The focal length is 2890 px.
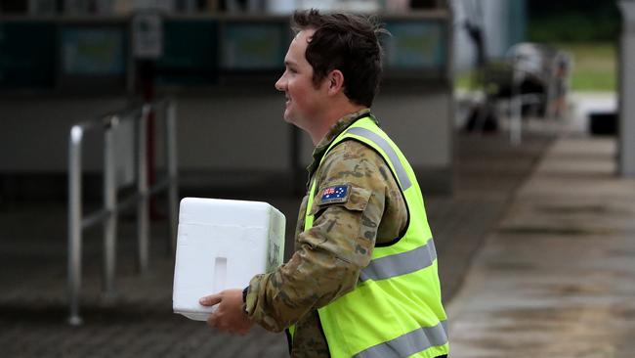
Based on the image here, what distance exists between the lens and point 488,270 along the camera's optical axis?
1870 cm

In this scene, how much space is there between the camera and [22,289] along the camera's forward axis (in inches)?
676

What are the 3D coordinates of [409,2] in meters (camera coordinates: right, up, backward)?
(0.88, 1.68, -27.56)

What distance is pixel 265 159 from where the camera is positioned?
2625 centimetres

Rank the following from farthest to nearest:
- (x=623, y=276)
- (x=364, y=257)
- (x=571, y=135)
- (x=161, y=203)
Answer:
(x=571, y=135) > (x=161, y=203) > (x=623, y=276) > (x=364, y=257)

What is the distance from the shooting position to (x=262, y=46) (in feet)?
86.8

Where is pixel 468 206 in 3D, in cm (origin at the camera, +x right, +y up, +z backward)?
(132, -24, -2523)

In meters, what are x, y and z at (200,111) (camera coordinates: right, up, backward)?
(-1.06, 0.62, -26.29)

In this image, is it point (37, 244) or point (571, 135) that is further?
point (571, 135)

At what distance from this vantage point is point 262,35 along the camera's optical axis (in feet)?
86.9

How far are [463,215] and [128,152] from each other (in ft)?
22.5

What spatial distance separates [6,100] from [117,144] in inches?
361

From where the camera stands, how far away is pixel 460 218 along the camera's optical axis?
23.6m

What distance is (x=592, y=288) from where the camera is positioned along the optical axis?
17334 millimetres

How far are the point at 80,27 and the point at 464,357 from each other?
515 inches

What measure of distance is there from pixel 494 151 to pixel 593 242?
16147 mm

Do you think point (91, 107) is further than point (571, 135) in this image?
No

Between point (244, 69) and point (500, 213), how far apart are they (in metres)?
3.18

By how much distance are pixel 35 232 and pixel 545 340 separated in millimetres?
8475

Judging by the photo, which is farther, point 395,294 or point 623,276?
point 623,276

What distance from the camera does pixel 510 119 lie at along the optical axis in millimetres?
47230

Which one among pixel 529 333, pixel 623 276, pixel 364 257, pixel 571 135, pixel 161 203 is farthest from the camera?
pixel 571 135

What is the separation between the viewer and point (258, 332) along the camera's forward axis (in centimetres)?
1474
